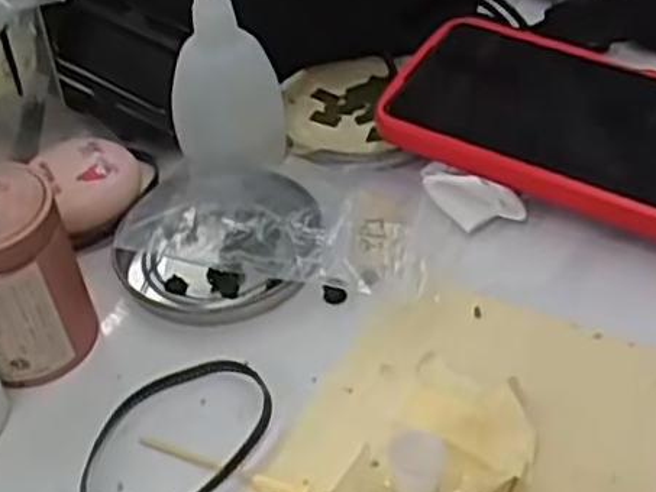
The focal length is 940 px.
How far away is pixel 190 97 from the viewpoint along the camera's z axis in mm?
377

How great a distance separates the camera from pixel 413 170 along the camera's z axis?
390 mm

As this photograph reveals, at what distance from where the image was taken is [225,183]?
389 millimetres

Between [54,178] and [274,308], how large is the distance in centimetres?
10.7

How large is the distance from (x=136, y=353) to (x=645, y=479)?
0.173 m

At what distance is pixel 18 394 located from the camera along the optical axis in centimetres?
32.8

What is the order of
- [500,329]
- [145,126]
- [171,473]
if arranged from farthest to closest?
[145,126]
[500,329]
[171,473]

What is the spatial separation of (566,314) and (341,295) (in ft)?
0.263

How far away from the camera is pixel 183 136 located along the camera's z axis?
0.389 m

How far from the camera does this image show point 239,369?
321mm

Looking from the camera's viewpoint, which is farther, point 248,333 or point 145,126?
point 145,126

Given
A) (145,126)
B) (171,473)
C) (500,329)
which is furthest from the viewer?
(145,126)

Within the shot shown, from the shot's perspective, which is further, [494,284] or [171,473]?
[494,284]

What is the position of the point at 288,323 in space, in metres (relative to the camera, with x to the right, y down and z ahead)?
(-0.014, 0.027, 0.337)

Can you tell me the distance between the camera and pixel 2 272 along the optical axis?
0.292 metres

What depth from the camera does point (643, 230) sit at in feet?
1.126

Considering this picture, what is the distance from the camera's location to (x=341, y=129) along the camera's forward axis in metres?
0.421

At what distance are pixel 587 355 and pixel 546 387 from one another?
2.1cm

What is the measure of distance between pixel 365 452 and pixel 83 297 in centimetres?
12.7

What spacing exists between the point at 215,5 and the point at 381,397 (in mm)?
169

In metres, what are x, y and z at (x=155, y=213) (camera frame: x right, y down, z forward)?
(-0.065, -0.012, 0.354)

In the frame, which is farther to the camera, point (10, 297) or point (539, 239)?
point (539, 239)

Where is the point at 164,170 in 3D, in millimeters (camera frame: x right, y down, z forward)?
(-71, -33, 405)
